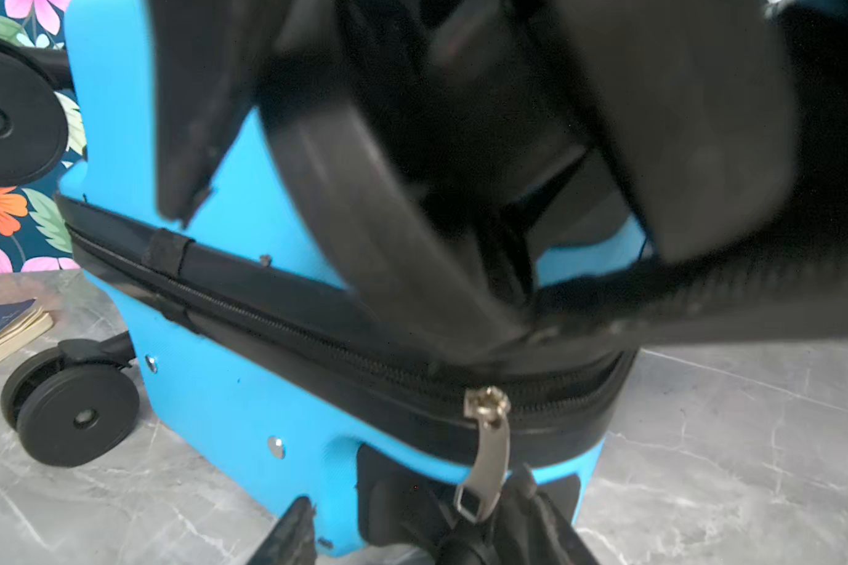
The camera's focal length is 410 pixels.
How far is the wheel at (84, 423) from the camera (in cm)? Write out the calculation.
Actual size ≈ 5.6 cm
Edge pixels: (49, 376), (105, 451)
Size in pixels = √((105 - 49)² + (451 - 376)²) = 94 px
Depth = focal length × actual size / size in pixels = 410 × 5.6 / 94 = 24.4 cm
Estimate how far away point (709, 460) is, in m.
0.270
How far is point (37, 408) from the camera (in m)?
0.215
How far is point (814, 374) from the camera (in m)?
0.353
